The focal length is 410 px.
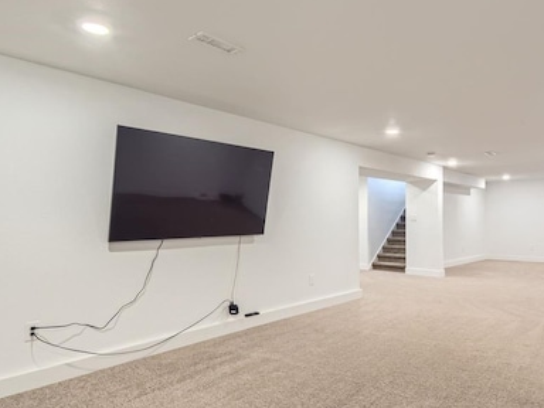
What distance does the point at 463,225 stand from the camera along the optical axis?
34.1ft

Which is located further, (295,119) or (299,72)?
(295,119)

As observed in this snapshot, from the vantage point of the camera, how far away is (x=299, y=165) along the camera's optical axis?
5.21m

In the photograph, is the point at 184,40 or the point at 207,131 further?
the point at 207,131

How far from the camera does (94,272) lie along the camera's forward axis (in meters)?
3.49

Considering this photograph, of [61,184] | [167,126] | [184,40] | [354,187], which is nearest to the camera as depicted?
[184,40]

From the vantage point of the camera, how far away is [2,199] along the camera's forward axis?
3123 millimetres

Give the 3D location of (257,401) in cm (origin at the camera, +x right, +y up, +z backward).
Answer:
(-9, -135, -269)

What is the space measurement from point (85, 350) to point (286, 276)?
2.35 metres

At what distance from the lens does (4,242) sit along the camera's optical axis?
10.2 feet

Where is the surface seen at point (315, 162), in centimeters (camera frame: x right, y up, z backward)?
(60, 54, -543)

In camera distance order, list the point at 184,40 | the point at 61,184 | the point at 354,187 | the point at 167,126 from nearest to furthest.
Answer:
the point at 184,40
the point at 61,184
the point at 167,126
the point at 354,187

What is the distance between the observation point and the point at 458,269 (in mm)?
9164

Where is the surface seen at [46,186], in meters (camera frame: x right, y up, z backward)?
(-1.66, 0.11, -3.31)

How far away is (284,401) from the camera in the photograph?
267cm

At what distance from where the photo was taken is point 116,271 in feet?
11.9

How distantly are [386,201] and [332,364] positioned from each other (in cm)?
785

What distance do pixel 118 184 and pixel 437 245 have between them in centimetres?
674

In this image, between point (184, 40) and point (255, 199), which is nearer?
point (184, 40)

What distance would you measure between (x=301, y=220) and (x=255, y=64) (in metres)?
2.50

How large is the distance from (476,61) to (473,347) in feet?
8.31

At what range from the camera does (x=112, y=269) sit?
360 centimetres

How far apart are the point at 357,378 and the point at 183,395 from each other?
1.28 m
